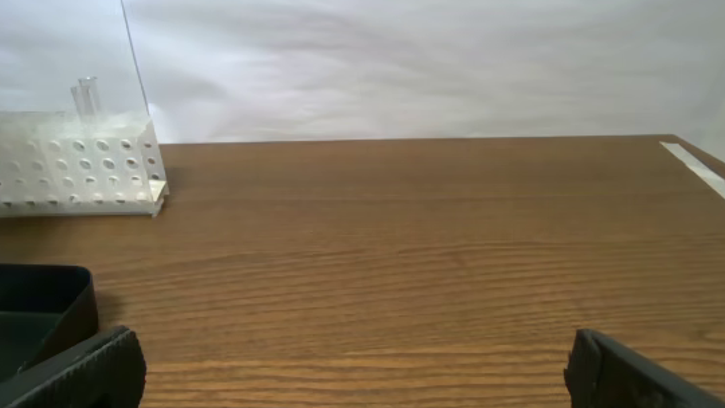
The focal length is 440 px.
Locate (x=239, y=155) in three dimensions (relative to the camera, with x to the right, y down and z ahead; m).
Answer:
(-0.164, -0.065, 0.587)

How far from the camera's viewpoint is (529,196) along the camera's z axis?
0.51m

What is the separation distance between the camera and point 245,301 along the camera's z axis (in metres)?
0.35

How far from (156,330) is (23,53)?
44.3 centimetres

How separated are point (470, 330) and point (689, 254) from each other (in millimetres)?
249

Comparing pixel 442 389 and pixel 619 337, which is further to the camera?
pixel 619 337

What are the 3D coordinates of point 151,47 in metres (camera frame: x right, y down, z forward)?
(-0.264, -0.195, 0.549)

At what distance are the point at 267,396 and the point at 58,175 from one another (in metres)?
0.32

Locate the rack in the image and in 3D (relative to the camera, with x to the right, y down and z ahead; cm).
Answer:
(54, 176), at (-30.6, -2.7, 42.8)

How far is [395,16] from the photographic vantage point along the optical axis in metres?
0.55

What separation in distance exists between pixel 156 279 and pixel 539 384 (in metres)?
0.31

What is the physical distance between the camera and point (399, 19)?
21.83 inches

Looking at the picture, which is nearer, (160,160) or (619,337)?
(619,337)

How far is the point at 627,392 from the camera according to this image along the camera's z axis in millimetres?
77

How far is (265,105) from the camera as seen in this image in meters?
0.60

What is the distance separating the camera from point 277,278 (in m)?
0.38

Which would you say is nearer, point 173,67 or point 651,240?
point 651,240

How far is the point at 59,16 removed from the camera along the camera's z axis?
522 mm
